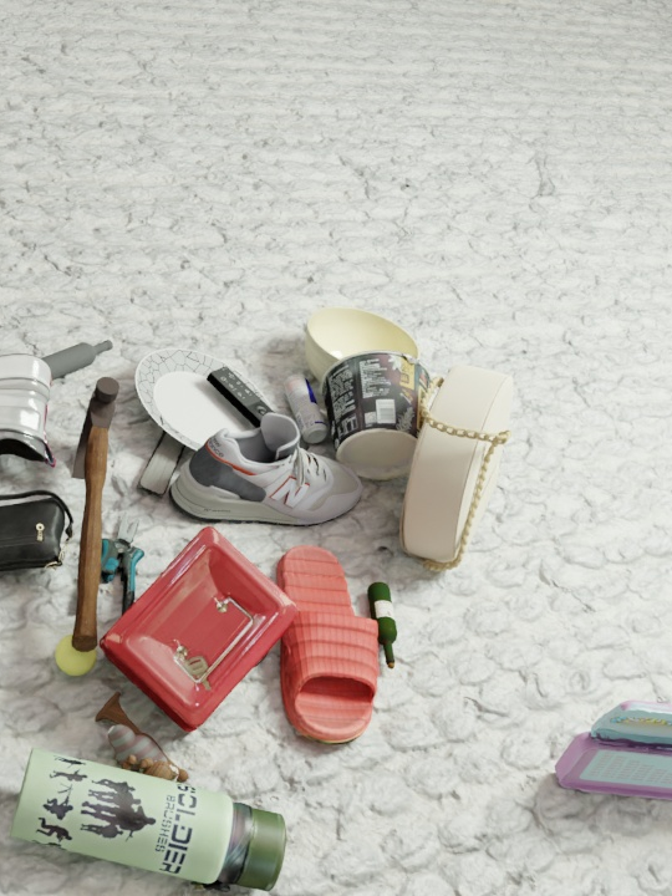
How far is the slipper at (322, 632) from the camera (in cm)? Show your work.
Opposite edges: (323, 548), (328, 743)
Real size parallel to the image plane ≈ 20.2 cm
Size in the image = sqrt((328 - 323)^2 + (743 - 548)^2) = 195 px
Focal length ≈ 1140 px
Depth = focal length * real size / size in the image = 1140 * 20.2 / 195 = 118.1 cm
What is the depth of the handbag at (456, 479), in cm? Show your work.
Opposite edges: (476, 366), (436, 569)
Real size parallel to the image plane ≈ 23.4 cm
Size in the image = sqrt((476 - 436)^2 + (569 - 366)^2) = 207 px
Depth = focal length * real size / size in the image = 1140 * 23.4 / 207 = 128.9 cm
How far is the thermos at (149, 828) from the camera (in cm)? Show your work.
Opposite edges: (20, 790), (284, 854)
Real size parallel to the image plane ≈ 23.2 cm
Size in the image = sqrt((284 - 20)^2 + (854 - 790)^2) = 272 px
Depth = focal length * real size / size in the image = 1140 * 23.2 / 272 = 97.2 cm
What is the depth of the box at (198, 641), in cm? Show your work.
Opposite edges: (256, 567), (142, 691)
Real size parallel to the image plane ≈ 16.1 cm
Size in the image = sqrt((256 - 142)^2 + (691 - 567)^2) = 168 px
Depth = focal length * real size / size in the image = 1140 * 16.1 / 168 = 109.2 cm
